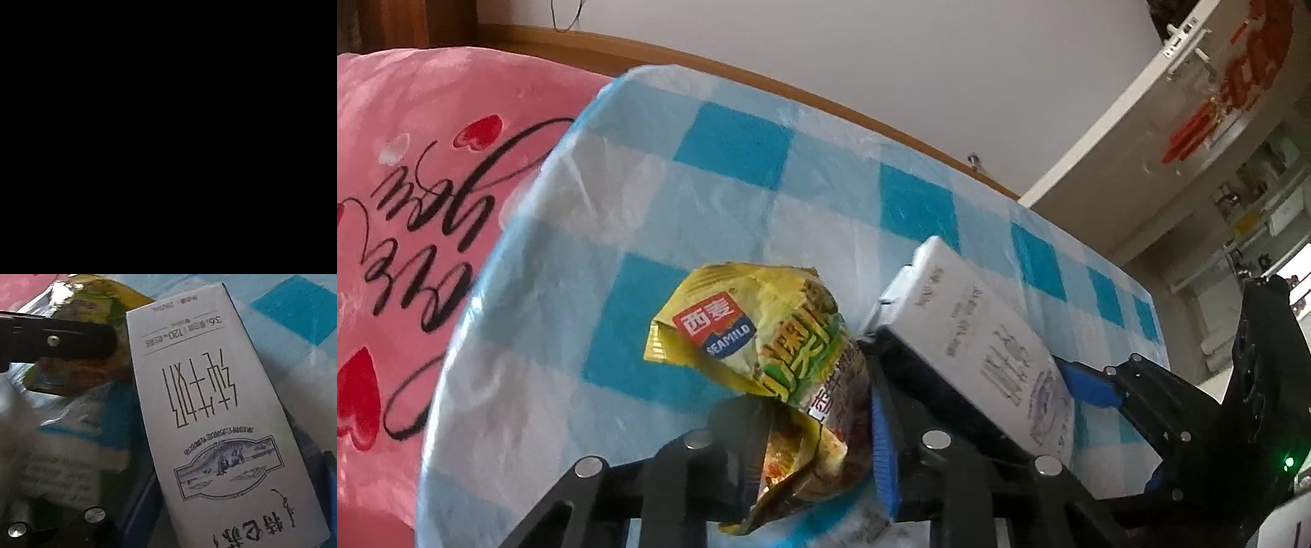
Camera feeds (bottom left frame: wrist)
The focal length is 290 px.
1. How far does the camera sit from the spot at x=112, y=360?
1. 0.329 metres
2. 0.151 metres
2
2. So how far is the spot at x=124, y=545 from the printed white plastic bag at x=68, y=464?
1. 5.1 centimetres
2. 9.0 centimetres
1
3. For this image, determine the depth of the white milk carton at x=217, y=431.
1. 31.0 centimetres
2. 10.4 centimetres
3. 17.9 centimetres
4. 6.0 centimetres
2
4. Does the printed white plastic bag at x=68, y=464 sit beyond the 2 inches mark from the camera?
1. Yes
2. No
1
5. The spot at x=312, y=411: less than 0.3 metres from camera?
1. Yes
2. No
1
